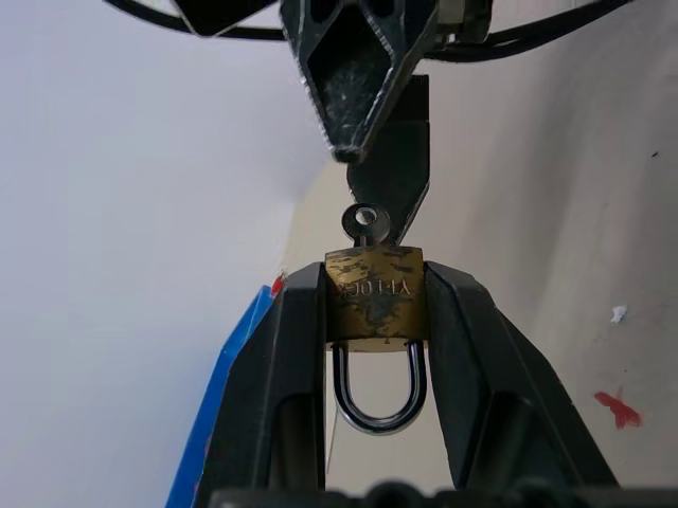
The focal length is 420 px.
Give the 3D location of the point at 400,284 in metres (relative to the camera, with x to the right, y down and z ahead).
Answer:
(0.014, 0.006, 0.091)

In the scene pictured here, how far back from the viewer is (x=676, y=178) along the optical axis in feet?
0.460

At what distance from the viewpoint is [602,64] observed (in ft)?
0.624

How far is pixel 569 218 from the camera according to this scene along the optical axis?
17.8 cm

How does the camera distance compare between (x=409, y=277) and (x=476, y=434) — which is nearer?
(x=476, y=434)

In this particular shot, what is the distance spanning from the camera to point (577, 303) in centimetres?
15.8

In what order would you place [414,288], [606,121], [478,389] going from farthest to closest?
[606,121] → [414,288] → [478,389]

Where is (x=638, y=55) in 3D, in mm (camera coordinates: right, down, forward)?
(125, -84, 172)

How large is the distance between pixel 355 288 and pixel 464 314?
26 millimetres

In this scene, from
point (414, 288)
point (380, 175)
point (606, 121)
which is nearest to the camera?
point (414, 288)

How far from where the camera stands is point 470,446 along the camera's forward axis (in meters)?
0.066

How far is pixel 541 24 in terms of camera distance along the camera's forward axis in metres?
0.150

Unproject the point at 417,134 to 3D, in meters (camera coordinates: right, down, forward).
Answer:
(0.025, -0.038, 0.130)

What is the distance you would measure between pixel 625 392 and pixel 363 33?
0.131m

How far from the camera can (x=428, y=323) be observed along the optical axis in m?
0.090

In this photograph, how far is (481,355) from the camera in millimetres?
65

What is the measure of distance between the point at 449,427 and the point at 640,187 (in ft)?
0.426

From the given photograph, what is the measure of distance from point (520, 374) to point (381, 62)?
60 mm

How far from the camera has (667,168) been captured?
0.474 feet

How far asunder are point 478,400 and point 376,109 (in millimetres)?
55

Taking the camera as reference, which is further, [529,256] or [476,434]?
[529,256]

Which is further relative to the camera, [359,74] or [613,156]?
[613,156]

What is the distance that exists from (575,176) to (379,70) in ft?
0.472
